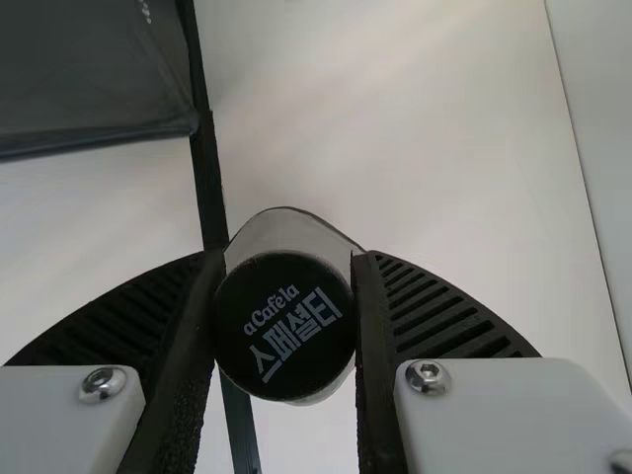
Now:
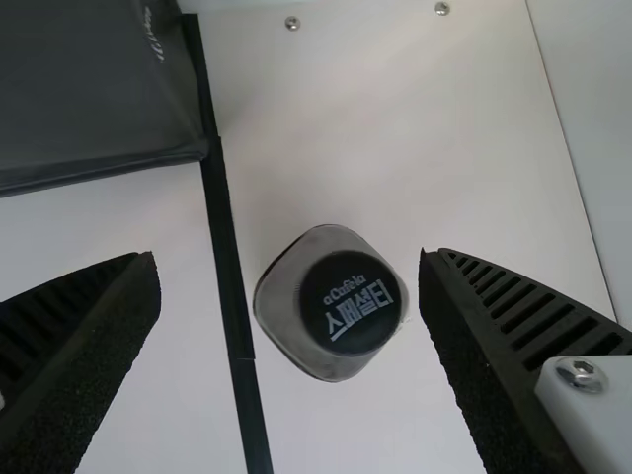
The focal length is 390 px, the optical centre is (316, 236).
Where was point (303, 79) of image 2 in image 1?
[304, 52]
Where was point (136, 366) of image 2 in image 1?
hidden
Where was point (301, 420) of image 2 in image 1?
[292, 415]
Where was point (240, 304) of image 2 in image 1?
hidden
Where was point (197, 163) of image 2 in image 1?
[186, 139]
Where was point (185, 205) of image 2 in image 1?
[172, 185]
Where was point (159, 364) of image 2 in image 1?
hidden
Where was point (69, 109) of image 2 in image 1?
[40, 71]
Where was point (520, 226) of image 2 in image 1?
[525, 219]
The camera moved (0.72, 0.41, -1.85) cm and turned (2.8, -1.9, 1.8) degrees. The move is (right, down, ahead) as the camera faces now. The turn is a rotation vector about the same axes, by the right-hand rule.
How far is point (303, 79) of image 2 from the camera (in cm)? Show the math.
Match in image 1: (304, 52)
Lens distortion: small
Corrected for the turn = (304, 52) rotated by (-2.8, 1.9, -1.8) degrees = (312, 75)
Parallax in x = 312 - 303 = 9 px, too small to triangulate
Estimated depth ≈ 33.1 cm
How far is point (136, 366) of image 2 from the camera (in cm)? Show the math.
Match in image 1: hidden, so can't triangulate
Estimated depth ≈ 28.2 cm
